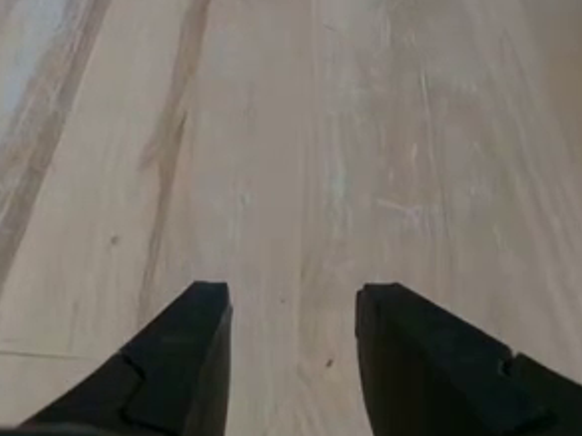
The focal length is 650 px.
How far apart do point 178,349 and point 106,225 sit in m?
0.14

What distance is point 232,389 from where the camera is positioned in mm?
177

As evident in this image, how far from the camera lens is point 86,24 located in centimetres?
27.5

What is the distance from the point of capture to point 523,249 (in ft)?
0.68

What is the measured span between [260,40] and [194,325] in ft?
0.67

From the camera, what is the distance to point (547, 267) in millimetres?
203

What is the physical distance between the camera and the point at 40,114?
0.24 m

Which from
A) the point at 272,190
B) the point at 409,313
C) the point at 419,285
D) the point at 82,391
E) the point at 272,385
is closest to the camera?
the point at 82,391

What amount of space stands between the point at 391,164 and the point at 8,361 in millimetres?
138

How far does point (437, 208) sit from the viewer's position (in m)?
0.22

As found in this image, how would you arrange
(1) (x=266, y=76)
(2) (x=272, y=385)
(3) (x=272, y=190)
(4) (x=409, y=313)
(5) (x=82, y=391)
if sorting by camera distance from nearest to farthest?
(5) (x=82, y=391)
(4) (x=409, y=313)
(2) (x=272, y=385)
(3) (x=272, y=190)
(1) (x=266, y=76)

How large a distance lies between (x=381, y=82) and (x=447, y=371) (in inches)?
7.62

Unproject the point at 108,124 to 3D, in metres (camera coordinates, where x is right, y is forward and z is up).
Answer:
(-0.069, 0.237, 0.035)

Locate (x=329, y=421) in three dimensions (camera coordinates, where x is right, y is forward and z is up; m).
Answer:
(0.010, 0.172, -0.053)

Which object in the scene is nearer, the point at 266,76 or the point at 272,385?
the point at 272,385

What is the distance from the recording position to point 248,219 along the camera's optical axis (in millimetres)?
211

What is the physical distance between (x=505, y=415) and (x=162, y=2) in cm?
26.1

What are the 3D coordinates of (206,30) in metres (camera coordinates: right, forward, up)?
(-0.037, 0.273, 0.080)

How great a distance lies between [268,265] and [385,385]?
11.0cm

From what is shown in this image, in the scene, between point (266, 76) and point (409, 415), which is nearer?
point (409, 415)

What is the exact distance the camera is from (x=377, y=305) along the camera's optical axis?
0.312 feet

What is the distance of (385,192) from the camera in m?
0.22

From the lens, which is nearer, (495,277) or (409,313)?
(409,313)
